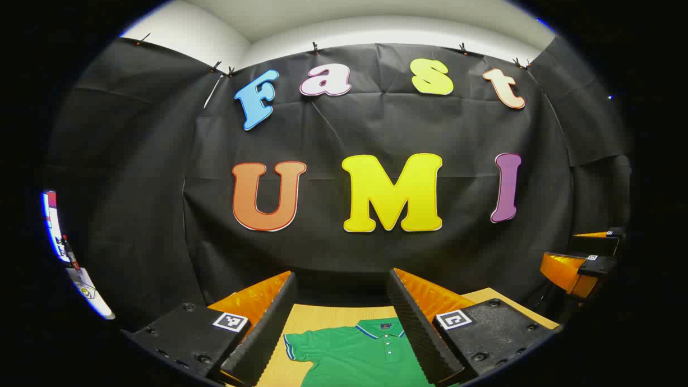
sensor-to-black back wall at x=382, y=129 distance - 0.572 m.
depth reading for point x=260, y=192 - 0.576 m.
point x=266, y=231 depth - 0.567 m.
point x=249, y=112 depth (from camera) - 0.575 m.
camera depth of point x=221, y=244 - 0.558 m.
